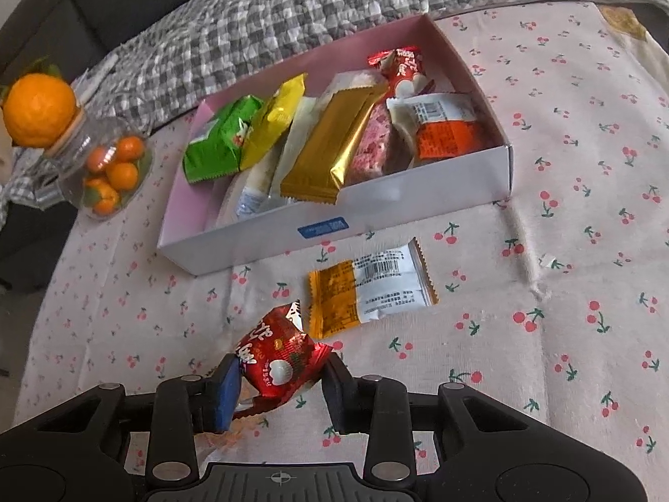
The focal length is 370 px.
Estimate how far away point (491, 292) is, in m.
0.179
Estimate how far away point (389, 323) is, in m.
0.202
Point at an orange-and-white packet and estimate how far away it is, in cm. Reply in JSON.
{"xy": [369, 288], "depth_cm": 20.1}
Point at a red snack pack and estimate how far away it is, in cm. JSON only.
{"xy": [280, 358], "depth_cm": 13.5}
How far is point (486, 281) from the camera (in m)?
0.183
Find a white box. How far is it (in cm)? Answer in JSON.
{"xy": [480, 177], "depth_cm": 18.6}
